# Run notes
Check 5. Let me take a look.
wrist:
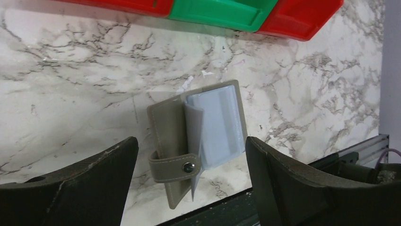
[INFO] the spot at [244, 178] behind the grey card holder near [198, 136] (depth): 0.124m
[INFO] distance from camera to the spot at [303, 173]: 0.081m
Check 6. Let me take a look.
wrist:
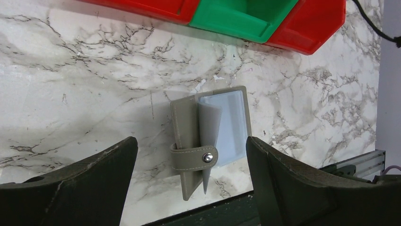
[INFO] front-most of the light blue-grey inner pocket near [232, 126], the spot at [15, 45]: The spot at [15, 45]
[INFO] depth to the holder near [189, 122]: 0.206m
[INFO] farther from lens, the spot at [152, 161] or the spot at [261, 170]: The spot at [152, 161]
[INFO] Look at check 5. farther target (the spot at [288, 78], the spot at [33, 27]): The spot at [288, 78]
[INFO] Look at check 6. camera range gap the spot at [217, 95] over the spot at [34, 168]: 0.090m
